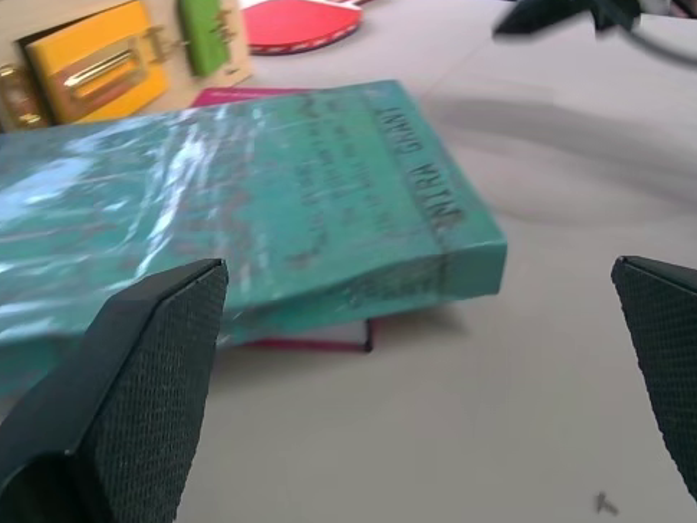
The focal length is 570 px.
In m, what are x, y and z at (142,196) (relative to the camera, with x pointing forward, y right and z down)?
(0.255, -0.092, -0.029)

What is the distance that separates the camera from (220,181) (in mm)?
262

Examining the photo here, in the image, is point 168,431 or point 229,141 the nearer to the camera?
point 168,431

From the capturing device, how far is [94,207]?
0.822 ft

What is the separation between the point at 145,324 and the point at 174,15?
0.397 m

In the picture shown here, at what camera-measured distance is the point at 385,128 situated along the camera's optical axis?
292mm

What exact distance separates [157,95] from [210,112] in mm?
122

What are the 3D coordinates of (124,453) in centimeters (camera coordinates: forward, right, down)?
(6.5, -2.5, 2.1)

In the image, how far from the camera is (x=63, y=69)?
0.337m

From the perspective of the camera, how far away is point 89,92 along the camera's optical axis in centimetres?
35.4

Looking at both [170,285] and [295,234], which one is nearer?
[170,285]

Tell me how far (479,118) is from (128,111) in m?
0.248

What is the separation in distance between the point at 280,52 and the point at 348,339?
1.231 ft

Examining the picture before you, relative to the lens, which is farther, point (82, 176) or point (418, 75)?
point (418, 75)

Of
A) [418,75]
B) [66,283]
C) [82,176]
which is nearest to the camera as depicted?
[66,283]

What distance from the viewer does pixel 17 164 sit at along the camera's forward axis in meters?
0.283

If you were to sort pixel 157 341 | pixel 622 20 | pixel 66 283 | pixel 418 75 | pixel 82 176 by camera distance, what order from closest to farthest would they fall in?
pixel 157 341 < pixel 66 283 < pixel 82 176 < pixel 622 20 < pixel 418 75

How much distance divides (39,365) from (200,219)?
0.081m

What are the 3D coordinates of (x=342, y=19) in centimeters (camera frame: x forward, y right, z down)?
(57.8, -0.6, -25.3)

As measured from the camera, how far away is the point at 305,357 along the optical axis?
25.4 centimetres

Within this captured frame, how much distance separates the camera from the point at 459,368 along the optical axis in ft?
0.798

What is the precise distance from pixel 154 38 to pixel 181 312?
0.373 meters

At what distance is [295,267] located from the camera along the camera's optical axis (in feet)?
0.724
